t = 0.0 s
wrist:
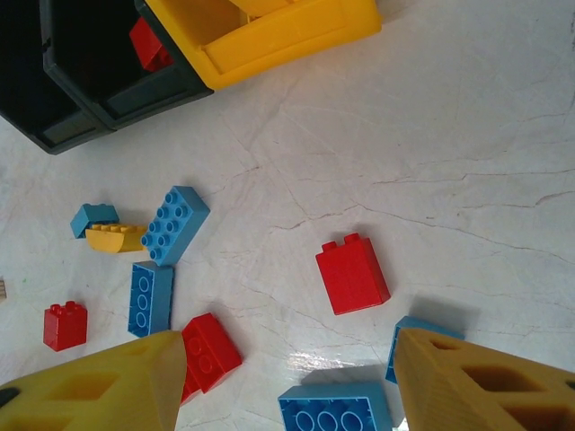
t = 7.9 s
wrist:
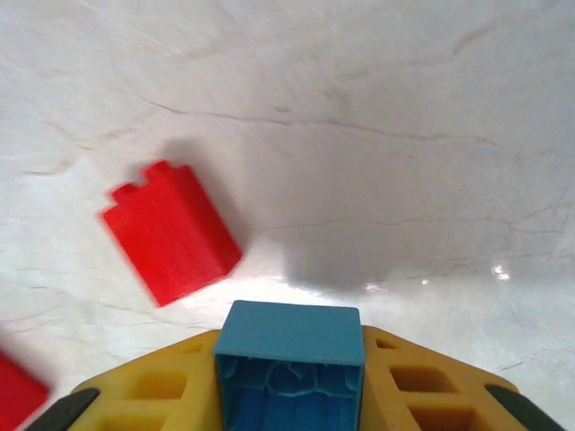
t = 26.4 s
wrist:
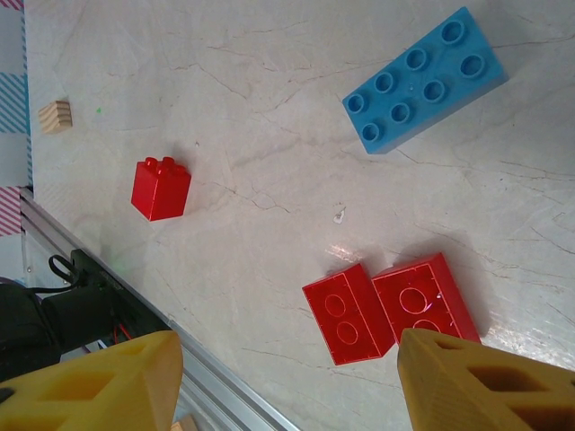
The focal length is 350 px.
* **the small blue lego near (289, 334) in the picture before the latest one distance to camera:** 78 mm
